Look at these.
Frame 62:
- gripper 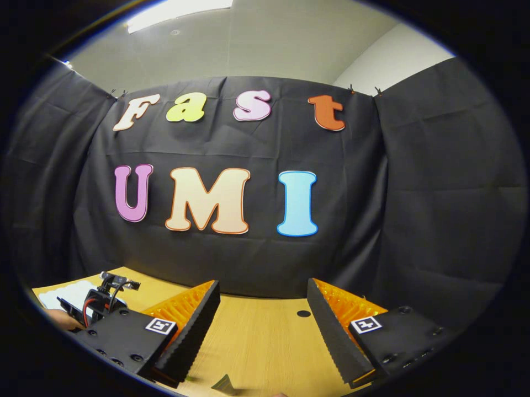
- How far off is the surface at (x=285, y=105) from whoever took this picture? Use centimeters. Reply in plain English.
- Approximately 79.5 cm.
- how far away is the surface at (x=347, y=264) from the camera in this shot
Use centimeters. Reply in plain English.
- Roughly 74.0 cm from the viewpoint.
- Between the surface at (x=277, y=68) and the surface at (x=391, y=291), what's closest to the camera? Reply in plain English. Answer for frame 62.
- The surface at (x=391, y=291) is closest.
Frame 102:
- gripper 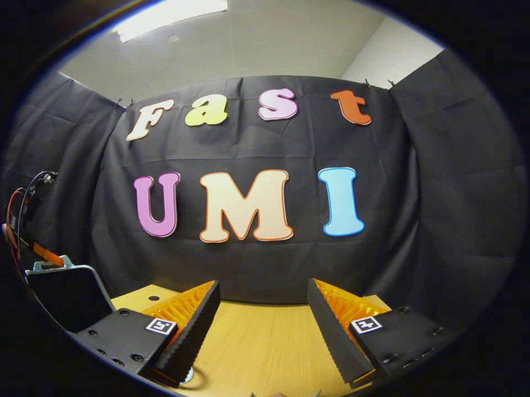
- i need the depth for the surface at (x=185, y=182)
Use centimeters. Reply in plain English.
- The camera is 69.9 cm from the surface at (x=185, y=182).
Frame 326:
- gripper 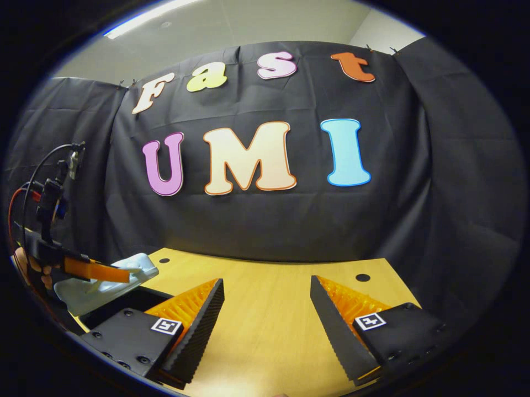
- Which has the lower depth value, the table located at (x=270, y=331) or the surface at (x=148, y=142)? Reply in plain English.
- The closer one is the table located at (x=270, y=331).
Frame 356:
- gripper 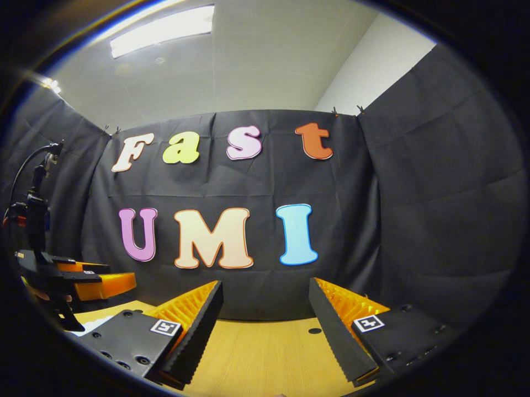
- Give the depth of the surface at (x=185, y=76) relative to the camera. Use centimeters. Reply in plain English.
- It's about 145.6 cm away.
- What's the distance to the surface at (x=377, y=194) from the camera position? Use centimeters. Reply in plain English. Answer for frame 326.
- Its depth is about 61.3 cm.
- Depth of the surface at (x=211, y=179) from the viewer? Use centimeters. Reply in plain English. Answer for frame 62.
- Approximately 72.5 cm.
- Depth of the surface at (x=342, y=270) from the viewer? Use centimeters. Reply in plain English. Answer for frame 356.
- Depth: 71.7 cm.
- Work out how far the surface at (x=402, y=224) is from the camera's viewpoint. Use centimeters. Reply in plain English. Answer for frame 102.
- I'd estimate 63.0 cm.
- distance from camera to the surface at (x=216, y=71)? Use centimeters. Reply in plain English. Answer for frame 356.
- Somewhere near 147.5 cm.
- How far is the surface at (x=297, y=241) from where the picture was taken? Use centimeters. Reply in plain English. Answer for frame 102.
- I'd say 64.7 cm.
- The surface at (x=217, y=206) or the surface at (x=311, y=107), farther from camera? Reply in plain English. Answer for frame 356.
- Probably the surface at (x=311, y=107).
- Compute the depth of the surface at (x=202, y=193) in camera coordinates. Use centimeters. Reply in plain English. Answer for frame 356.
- 81.2 cm.
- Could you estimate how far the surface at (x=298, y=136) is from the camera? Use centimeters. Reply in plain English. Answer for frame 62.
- About 77.5 cm from the camera.
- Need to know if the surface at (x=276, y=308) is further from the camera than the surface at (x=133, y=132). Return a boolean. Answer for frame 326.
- false
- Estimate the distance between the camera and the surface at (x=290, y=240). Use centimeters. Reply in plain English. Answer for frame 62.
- Approximately 71.1 cm.
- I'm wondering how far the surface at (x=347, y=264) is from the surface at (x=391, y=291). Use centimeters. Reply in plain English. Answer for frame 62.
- Roughly 29.9 cm.
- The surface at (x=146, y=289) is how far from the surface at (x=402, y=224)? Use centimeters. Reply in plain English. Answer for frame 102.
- Just about 129.8 cm.
